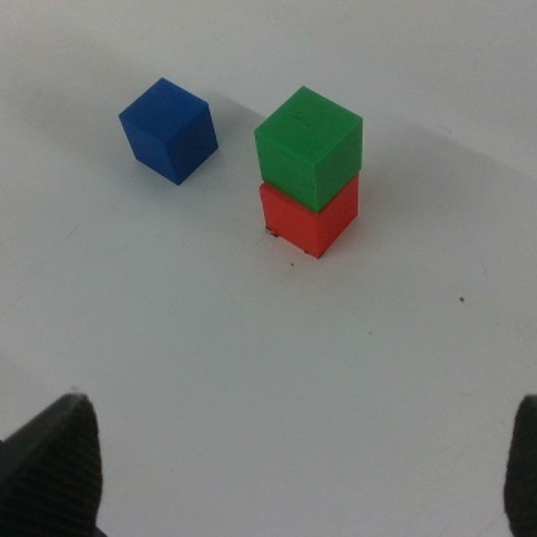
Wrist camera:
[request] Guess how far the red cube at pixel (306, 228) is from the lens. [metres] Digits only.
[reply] 0.464
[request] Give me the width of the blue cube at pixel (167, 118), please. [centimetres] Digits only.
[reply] 6.8
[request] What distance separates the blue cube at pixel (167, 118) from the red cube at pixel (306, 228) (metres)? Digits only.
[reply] 0.139
